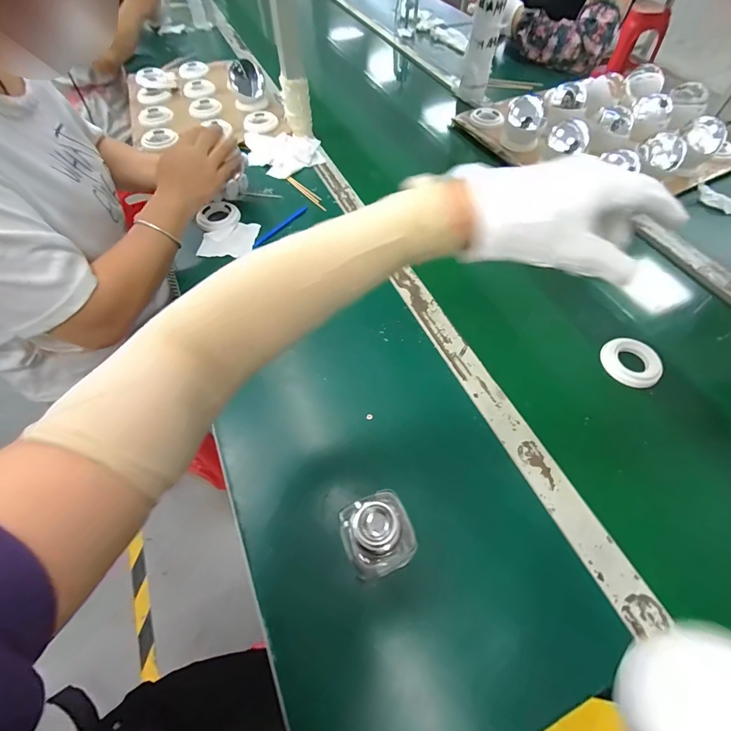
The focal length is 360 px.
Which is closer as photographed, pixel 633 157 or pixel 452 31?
pixel 633 157

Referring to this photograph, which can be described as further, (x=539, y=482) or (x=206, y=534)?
(x=206, y=534)

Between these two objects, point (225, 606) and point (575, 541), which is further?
point (225, 606)

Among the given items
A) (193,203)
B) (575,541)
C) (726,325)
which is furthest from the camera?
(726,325)

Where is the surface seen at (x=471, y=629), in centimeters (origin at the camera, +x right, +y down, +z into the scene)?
(12.8, 31.8, 43.6)

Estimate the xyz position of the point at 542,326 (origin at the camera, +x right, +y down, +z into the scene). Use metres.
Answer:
(0.459, -0.101, 0.938)

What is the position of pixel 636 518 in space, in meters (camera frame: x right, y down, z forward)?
(0.570, 0.322, 0.763)

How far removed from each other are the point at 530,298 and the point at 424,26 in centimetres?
102.1

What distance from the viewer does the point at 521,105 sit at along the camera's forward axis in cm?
71.5

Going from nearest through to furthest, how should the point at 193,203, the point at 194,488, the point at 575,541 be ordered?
the point at 575,541, the point at 193,203, the point at 194,488

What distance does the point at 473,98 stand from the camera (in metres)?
0.93

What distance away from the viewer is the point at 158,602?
1.02 metres

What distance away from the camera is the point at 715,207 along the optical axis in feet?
2.21

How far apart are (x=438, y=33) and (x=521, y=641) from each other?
158.5 cm

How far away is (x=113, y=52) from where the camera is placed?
114.5 cm

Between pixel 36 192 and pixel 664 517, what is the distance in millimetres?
1156

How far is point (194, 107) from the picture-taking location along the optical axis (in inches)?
34.33

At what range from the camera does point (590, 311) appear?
2.848 feet

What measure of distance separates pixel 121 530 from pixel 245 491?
26.88 inches

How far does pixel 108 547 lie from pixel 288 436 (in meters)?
0.68

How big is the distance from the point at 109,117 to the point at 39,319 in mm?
1264

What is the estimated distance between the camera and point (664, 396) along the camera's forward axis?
0.77 meters

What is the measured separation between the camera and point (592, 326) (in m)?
0.87
